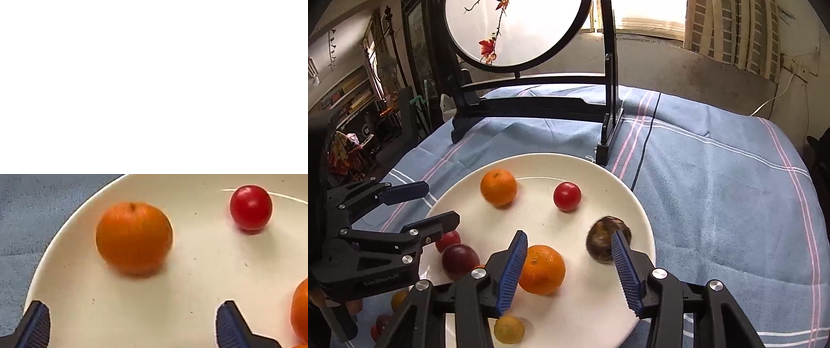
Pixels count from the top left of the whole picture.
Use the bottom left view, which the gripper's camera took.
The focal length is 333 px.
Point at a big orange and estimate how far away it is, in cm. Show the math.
Pixel: (134, 238)
Endpoints: (95, 236), (172, 242)
Span in the image = √((172 − 95)² + (242 − 236)²) = 77 px
Actual span ≈ 4.6 cm
Depth = focal length × actual span / span in the image = 333 × 4.6 / 77 = 19.9 cm
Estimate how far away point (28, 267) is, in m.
0.228
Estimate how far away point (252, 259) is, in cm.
20.9
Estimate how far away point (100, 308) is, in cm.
19.3
